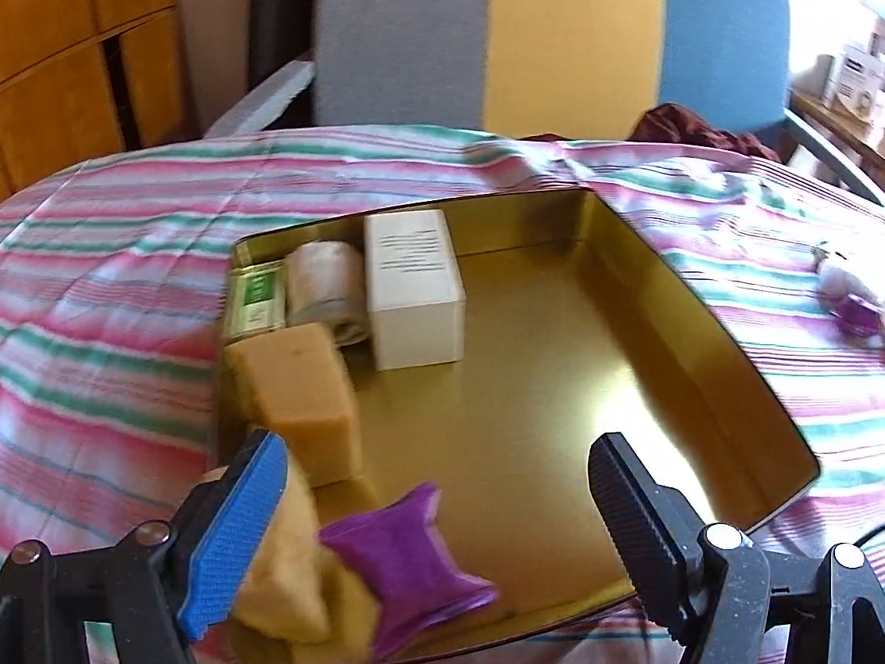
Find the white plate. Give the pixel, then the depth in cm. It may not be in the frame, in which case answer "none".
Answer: none
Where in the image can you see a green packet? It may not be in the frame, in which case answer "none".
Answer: (257,298)
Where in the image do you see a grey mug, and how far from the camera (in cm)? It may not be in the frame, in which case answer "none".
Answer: none
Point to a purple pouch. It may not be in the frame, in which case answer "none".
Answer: (407,556)
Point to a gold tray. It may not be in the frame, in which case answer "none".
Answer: (697,306)
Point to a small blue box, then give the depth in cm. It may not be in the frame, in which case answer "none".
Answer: none
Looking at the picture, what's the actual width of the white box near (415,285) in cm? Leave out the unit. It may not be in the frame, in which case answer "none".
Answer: 5.5
